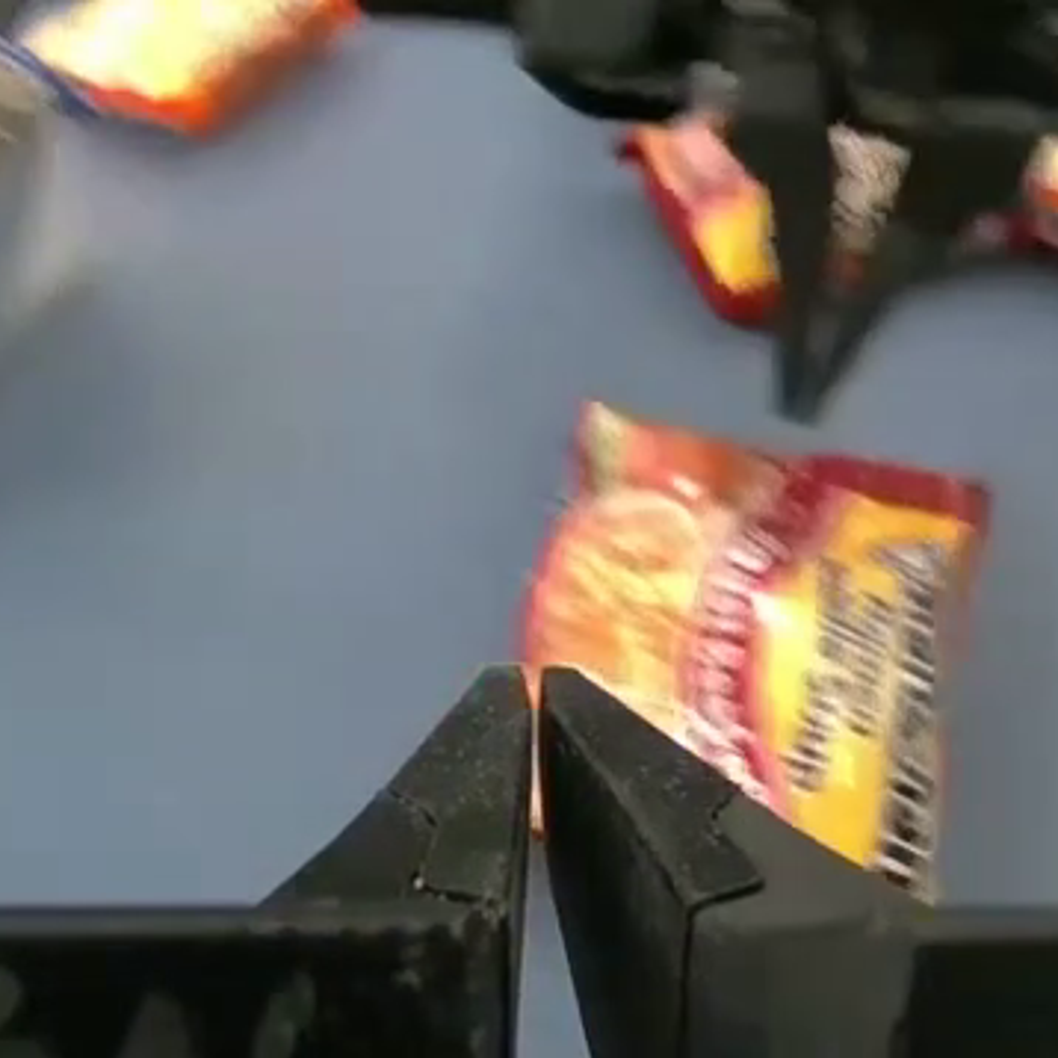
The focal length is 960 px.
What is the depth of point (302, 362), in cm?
35.3
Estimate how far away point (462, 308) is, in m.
0.371
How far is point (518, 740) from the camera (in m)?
0.085
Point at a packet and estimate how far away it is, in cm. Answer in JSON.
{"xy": [749, 592], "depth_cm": 23.0}
